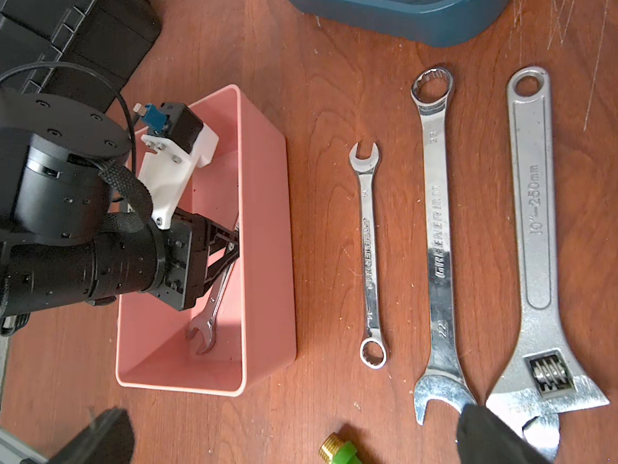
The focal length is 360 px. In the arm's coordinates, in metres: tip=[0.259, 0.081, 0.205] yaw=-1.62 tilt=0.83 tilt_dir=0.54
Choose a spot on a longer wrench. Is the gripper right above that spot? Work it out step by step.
Longer wrench: at (442, 381)
Going straight down, the gripper lands at: (441, 353)
Offset right in the image ≈ -0.001 m
Offset up in the image ≈ -0.018 m
Image right, in the arm's axes = (cos(yaw), sin(yaw)) = (cos(-1.62), sin(-1.62)) = (-0.049, -0.999)
Image up, in the arm's axes = (-sin(yaw), cos(yaw)) = (0.999, -0.049)
Move = offset right × image right + offset up × image up = -0.001 × (-0.049, -0.999) + (-0.018) × (0.999, -0.049) = (-0.018, 0.002) m
Goal = tip + move = (0.259, 0.081) + (-0.018, 0.002) = (0.241, 0.083) m
Length of the move = √((-0.018)² + 0.002²) = 0.018 m
Lined up (within 0.02 m)? 0.018 < 0.02, so yes
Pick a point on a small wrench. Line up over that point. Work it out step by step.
Small wrench: at (365, 165)
Going straight down, the gripper lands at: (441, 353)
Offset right in the image ≈ -0.055 m
Offset up in the image ≈ 0.143 m
Image right, in the arm's axes = (cos(yaw), sin(yaw)) = (cos(-1.62), sin(-1.62)) = (-0.049, -0.999)
Image up, in the arm's axes = (-sin(yaw), cos(yaw)) = (0.999, -0.049)
Move = offset right × image right + offset up × image up = -0.055 × (-0.049, -0.999) + 0.143 × (0.999, -0.049) = (0.146, 0.048) m
Goal = tip + move = (0.259, 0.081) + (0.146, 0.048) = (0.405, 0.129) m
Length of the move = √(0.146² + 0.048²) = 0.154 m
Lined up already (within 0.02 m)? 0.154 ≥ 0.02, so no
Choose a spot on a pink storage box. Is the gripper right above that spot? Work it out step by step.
Pink storage box: at (241, 183)
Going straight down, the gripper lands at: (441, 353)
Offset right in the image ≈ -0.127 m
Offset up in the image ≈ 0.117 m
Image right, in the arm's axes = (cos(yaw), sin(yaw)) = (cos(-1.62), sin(-1.62)) = (-0.049, -0.999)
Image up, in the arm's axes = (-sin(yaw), cos(yaw)) = (0.999, -0.049)
Move = offset right × image right + offset up × image up = -0.127 × (-0.049, -0.999) + 0.117 × (0.999, -0.049) = (0.123, 0.121) m
Goal = tip + move = (0.259, 0.081) + (0.123, 0.121) = (0.382, 0.202) m
Length of the move = √(0.123² + 0.121²) = 0.173 m
Lined up (within 0.02 m)? 0.173 ≥ 0.02, so no
